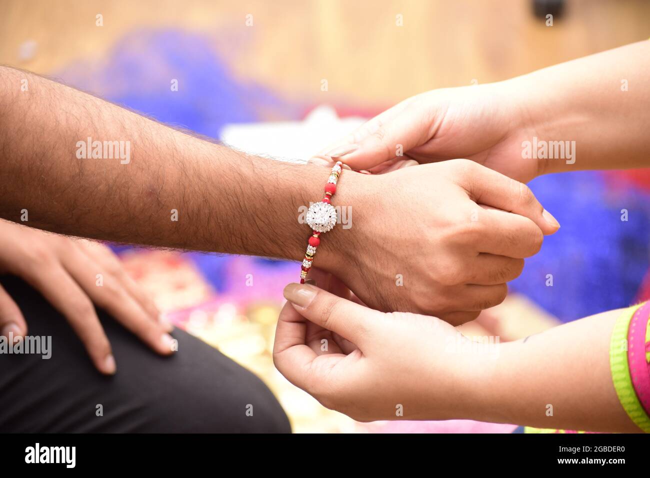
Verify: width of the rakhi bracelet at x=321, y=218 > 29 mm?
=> no
